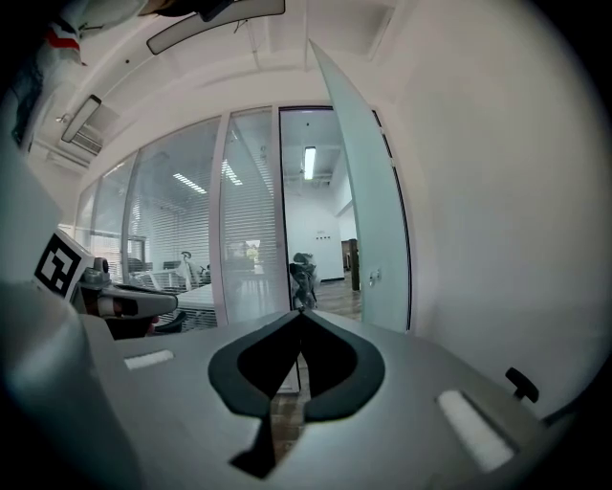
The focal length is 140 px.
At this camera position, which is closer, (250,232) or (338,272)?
(250,232)

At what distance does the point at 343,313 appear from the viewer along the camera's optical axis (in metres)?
2.092

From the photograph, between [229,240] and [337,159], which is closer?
[229,240]

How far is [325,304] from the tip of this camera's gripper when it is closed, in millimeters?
2696

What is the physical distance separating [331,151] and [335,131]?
0.595 m

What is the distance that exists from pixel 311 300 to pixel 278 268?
1.274 metres

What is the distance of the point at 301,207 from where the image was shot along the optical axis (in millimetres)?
4182

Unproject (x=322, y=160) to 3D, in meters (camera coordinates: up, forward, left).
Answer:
(2.089, 3.386, -0.468)

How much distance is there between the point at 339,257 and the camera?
4142 mm

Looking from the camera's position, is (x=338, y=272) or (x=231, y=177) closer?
(x=231, y=177)

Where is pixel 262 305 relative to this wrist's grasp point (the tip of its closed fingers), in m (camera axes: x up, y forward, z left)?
(-0.341, 0.724, 0.252)

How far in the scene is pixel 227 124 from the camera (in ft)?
2.897

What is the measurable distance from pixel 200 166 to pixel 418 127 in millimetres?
1723

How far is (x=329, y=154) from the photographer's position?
3.167 m

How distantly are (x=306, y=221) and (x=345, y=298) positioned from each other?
92.90 inches

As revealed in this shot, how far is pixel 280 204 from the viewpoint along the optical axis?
87.5 centimetres

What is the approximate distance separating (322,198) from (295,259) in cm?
284.0

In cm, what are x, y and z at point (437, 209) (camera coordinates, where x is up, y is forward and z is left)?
(23.9, 81.7, -96.8)

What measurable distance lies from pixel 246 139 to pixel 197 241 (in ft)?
2.656

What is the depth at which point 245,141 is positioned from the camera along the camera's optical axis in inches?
35.09

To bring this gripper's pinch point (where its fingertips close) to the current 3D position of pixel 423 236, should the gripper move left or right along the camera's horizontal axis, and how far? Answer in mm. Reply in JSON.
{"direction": "right", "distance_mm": 864}

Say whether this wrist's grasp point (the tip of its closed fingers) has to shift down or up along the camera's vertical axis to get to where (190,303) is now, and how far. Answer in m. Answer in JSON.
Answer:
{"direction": "down", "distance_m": 0.378}

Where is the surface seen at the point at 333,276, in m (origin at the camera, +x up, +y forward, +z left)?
(-0.997, 4.106, -0.843)

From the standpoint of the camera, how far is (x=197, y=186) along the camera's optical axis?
2.795 feet

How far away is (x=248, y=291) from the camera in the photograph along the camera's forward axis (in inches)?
32.85
